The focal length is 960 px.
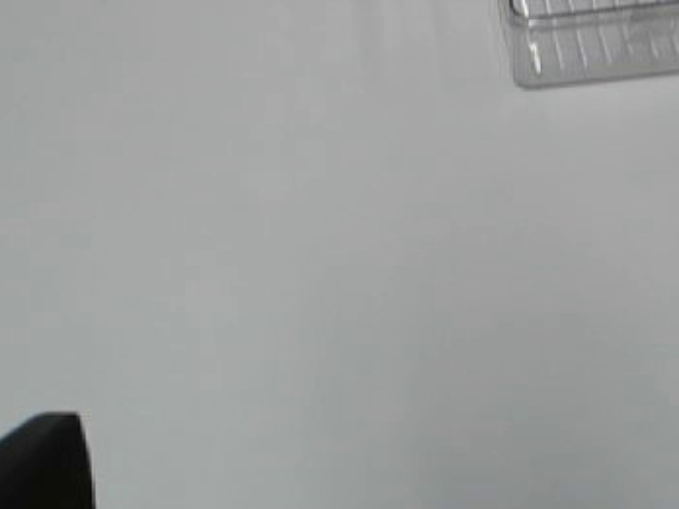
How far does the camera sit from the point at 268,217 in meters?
0.415

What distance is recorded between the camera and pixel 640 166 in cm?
41.1

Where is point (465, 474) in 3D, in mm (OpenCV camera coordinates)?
(46, 80, 351)

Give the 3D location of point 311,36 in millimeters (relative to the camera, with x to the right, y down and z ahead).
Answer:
(-14, -106, 466)

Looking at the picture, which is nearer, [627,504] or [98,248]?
[627,504]

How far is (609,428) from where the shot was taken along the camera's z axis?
354mm

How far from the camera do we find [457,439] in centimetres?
35.7

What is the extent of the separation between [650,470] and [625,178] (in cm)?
12.8

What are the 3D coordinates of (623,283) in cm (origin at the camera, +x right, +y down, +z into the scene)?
(11.5, 1.2, 38.3)

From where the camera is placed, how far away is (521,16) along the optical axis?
0.401 metres

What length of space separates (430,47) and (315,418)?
190 millimetres

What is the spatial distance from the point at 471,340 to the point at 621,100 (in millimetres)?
139

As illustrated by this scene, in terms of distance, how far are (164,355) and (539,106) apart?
0.198m

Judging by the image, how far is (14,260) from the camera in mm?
416

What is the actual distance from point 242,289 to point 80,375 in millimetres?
70

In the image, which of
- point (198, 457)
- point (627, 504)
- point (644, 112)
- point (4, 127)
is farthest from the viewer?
point (4, 127)

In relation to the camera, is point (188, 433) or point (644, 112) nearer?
point (188, 433)

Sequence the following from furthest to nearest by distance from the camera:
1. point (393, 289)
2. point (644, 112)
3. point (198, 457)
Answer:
point (644, 112)
point (393, 289)
point (198, 457)

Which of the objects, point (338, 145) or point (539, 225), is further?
point (338, 145)

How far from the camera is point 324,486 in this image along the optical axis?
13.94 inches

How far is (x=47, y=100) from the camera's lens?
18.07 inches

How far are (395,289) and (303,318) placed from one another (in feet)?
0.128

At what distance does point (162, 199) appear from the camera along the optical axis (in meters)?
0.425
